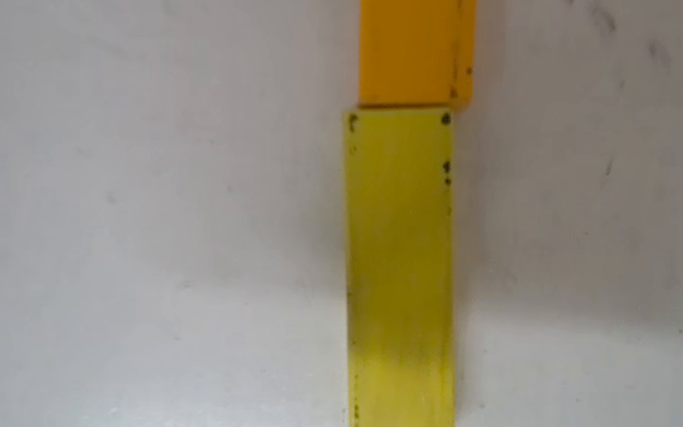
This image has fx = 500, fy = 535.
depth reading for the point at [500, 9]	13.9 centimetres
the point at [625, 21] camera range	13.9 centimetres
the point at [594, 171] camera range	14.0 centimetres
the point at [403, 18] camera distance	12.1 centimetres
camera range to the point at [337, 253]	14.1 centimetres
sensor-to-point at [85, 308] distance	14.2 centimetres
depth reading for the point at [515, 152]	14.0 centimetres
